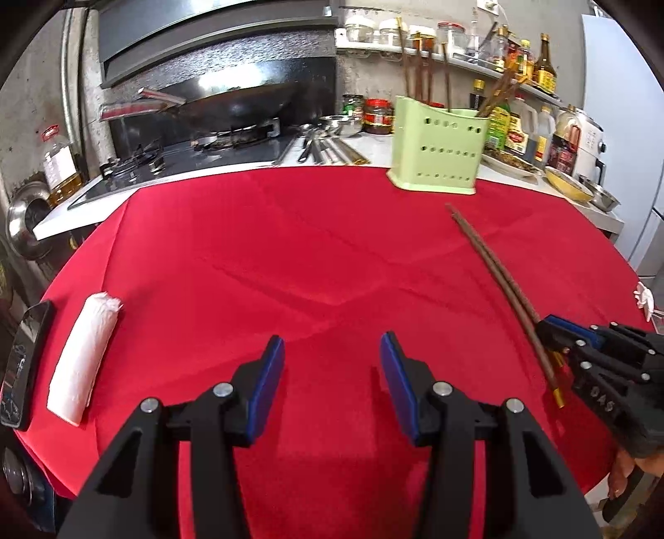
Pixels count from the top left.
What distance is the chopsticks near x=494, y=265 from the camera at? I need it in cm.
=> 21.9 centimetres
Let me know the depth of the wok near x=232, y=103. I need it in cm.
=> 40.8 centimetres
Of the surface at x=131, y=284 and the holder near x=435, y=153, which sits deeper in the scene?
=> The holder near x=435, y=153
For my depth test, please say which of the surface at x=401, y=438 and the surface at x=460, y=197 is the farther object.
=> The surface at x=460, y=197
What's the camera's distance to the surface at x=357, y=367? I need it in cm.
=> 15.2 centimetres
